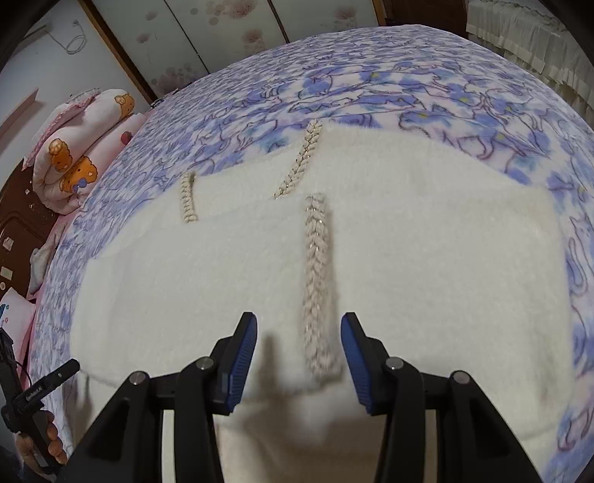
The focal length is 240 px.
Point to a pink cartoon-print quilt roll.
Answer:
(79, 154)

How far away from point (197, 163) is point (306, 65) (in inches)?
16.20

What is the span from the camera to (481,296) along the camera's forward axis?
4.29 inches

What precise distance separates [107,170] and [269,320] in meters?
0.948

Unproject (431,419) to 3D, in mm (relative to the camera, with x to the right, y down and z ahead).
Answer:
(74, 95, 84)

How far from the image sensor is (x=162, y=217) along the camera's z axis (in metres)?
0.266

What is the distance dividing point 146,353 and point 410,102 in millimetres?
414

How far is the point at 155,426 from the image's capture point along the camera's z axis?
0.048 metres

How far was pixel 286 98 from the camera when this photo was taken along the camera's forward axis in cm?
36.5

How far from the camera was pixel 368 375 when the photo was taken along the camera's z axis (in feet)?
0.227

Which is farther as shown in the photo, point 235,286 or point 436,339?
point 235,286

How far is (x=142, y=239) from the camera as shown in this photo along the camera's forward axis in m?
0.257

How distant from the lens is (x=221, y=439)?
114mm

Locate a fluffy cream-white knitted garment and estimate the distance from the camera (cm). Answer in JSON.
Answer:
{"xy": [413, 261], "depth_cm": 13.8}

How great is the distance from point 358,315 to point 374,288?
0.020 metres

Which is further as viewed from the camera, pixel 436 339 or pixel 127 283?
pixel 127 283

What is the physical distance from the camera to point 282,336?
0.468ft

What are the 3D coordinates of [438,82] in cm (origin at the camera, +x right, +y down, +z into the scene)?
(22.3, -26.0, 26.3)

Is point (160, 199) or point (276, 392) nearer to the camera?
point (276, 392)
